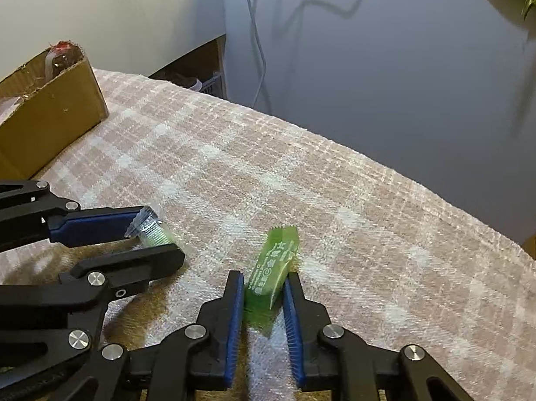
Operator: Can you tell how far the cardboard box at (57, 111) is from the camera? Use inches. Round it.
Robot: Approximately 6 in.
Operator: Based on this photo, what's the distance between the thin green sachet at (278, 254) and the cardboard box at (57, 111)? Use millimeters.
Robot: The distance is about 204 mm.
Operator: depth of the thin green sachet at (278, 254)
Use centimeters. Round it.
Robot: It's roughly 12 cm from the lens.
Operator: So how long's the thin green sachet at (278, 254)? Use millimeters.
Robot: Estimated 54 mm.
